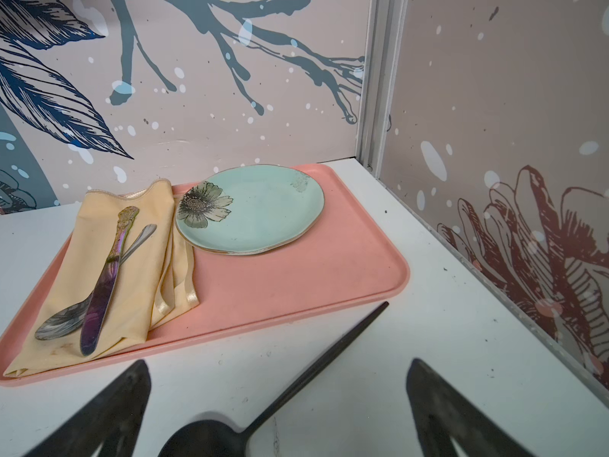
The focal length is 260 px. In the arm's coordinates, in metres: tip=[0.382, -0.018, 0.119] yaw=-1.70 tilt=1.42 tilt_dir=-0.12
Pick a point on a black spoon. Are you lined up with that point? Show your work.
Black spoon: at (205, 438)
Where the gripper would land if lowered straight down: below the image
Gap right in the image ~ -0.051 m
Gap up in the image ~ 0.012 m
Image right, in the arm's axes = (cos(yaw), sin(yaw)) = (cos(-1.70), sin(-1.70)) = (-0.129, -0.992)
Image up, in the arm's axes = (-sin(yaw), cos(yaw)) = (0.992, -0.129)
Move = gap right * image right + gap up * image up = -0.051 * (-0.129, -0.992) + 0.012 * (0.992, -0.129) = (0.018, 0.049) m
Goal = tip + move = (0.382, -0.018) + (0.018, 0.049) = (0.400, 0.031) m
Distance to move = sqrt(0.018**2 + 0.049**2) = 0.052 m
Lined up (within 0.02 m)? 0.052 >= 0.02, so no
